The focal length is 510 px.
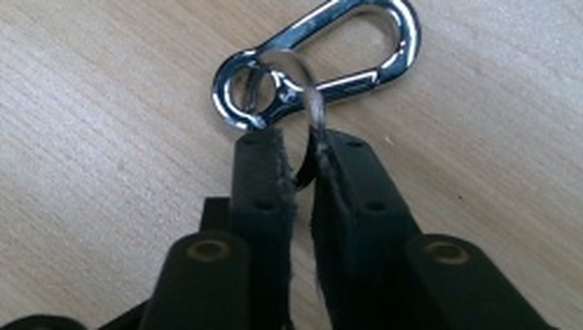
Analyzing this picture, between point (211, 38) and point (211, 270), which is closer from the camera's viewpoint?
point (211, 270)

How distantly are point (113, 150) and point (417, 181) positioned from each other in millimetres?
72

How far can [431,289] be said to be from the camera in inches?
2.61

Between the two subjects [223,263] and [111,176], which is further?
[111,176]

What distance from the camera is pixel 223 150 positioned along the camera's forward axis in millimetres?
120

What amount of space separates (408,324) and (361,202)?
0.02 metres

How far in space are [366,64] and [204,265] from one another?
0.223 ft

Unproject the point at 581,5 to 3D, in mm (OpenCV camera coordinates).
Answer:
(64, -35, 116)

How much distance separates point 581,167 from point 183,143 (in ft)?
0.30

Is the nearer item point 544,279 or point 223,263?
point 223,263

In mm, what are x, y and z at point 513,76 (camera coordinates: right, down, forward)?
(50, -20, 117)

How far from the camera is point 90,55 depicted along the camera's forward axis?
120 millimetres

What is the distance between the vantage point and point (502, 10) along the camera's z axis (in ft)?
0.38

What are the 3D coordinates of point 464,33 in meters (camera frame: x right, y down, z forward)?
(0.039, -0.030, 0.117)

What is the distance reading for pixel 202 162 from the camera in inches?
4.73

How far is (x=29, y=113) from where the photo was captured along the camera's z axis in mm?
121

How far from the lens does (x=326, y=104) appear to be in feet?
0.37

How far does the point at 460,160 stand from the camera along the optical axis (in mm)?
118

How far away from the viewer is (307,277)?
118 millimetres

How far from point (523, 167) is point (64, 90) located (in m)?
0.11
